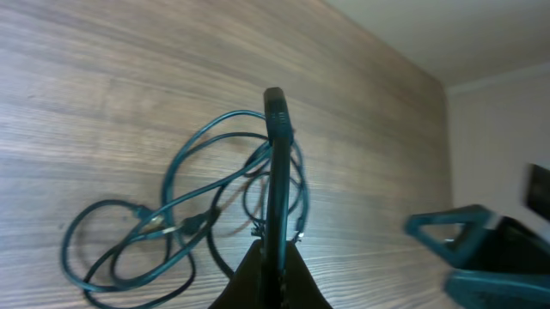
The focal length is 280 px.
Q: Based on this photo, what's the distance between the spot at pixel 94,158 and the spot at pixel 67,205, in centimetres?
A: Approximately 5.3 centimeters
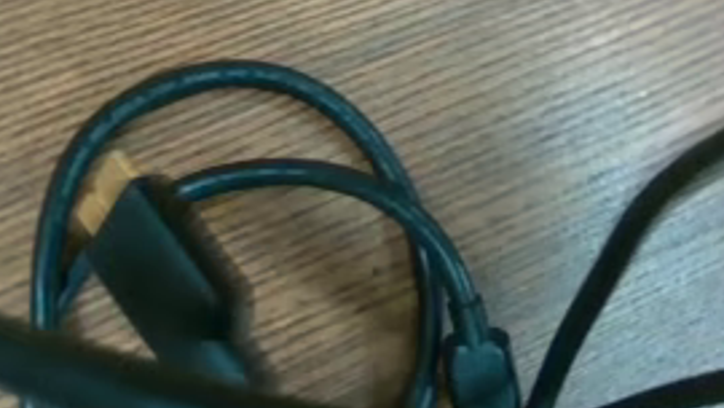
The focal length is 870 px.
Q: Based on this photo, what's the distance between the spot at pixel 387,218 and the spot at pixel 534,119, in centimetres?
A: Approximately 4.7 centimeters
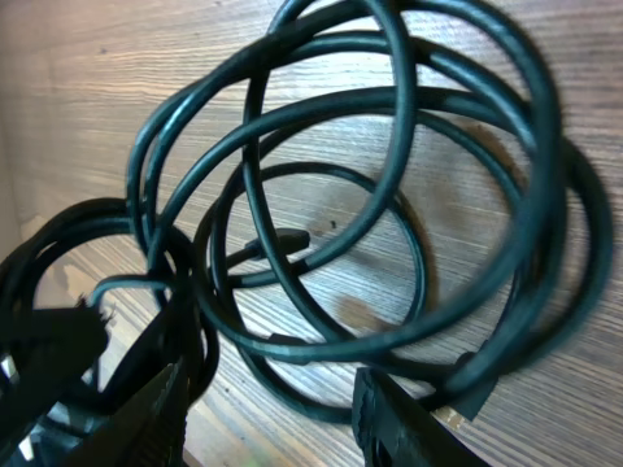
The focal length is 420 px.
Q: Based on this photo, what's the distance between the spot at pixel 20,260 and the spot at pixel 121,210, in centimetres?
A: Approximately 3.9 centimeters
